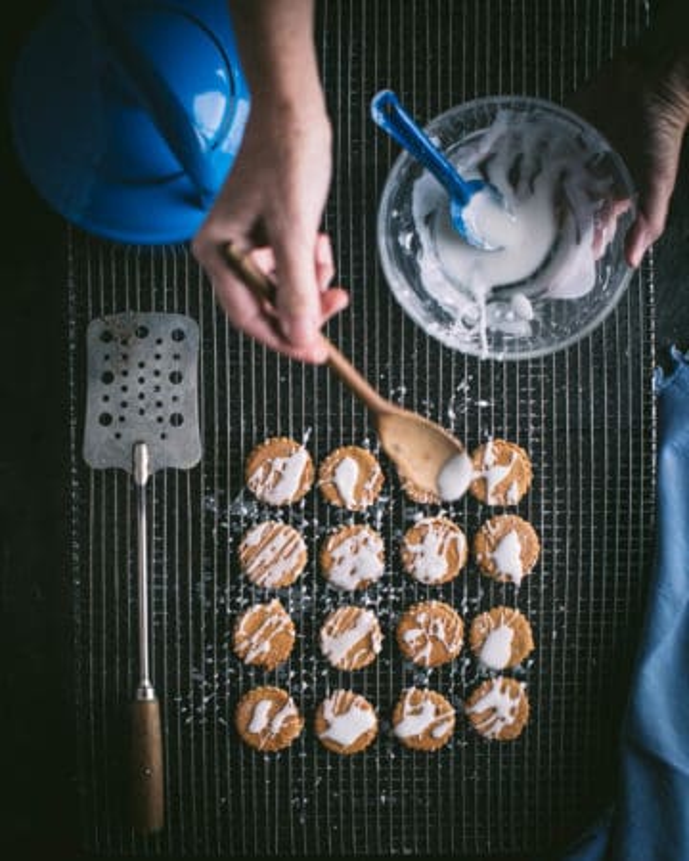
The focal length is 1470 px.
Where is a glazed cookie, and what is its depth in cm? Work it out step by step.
Pixel: (506, 548)
Endpoints: (502, 515), (511, 582)
Span in pixels = sqrt((511 - 502)**2 + (582 - 515)**2) = 68 px
Actual span ~ 4.9 cm
Distance = focal length * actual span / span in pixels = 1470 * 4.9 / 68 = 105.9 cm
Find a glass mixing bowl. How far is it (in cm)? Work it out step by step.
Pixel: (542, 243)
Endpoints: (446, 345), (575, 115)
Span in pixels = sqrt((575 - 446)**2 + (345 - 115)**2) = 264 px
Actual span ~ 17.3 cm
Distance = focal length * actual span / span in pixels = 1470 * 17.3 / 264 = 96.3 cm
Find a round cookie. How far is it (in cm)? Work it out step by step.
Pixel: (265, 636)
Endpoints: (251, 664), (278, 601)
Span in pixels = sqrt((278 - 251)**2 + (664 - 601)**2) = 69 px
Actual span ~ 4.9 cm
Distance = focal length * actual span / span in pixels = 1470 * 4.9 / 69 = 104.4 cm
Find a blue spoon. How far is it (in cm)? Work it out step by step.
Pixel: (435, 163)
Endpoints: (376, 94), (500, 249)
Span in pixels = sqrt((500 - 376)**2 + (249 - 94)**2) = 198 px
Actual span ~ 12.4 cm
Distance = focal length * actual span / span in pixels = 1470 * 12.4 / 198 = 92.1 cm
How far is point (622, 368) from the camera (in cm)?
105.7
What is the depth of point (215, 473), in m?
1.060
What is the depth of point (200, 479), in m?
1.060
